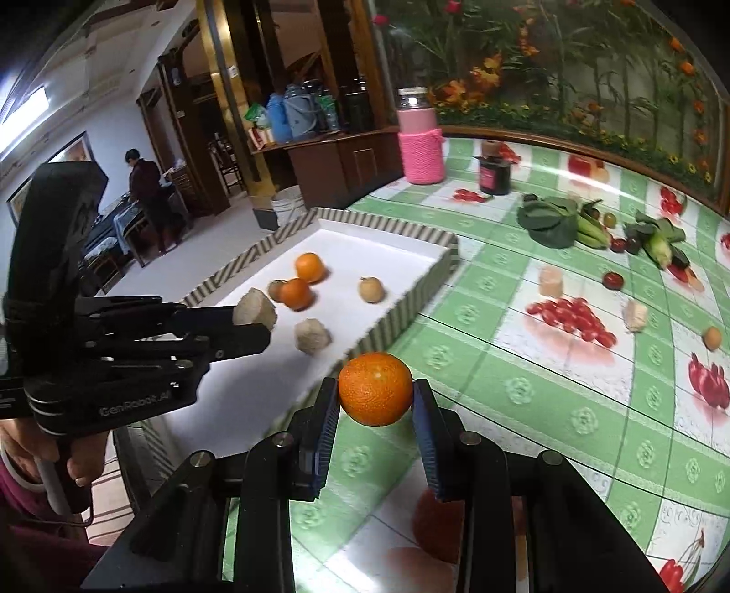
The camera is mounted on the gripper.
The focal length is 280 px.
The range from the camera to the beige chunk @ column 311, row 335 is 9 in.
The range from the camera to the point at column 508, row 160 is 19 in.
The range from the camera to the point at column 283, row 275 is 13 in.
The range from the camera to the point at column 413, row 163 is 18 in.
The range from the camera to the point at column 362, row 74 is 45 in.
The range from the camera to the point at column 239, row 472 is 3 in.
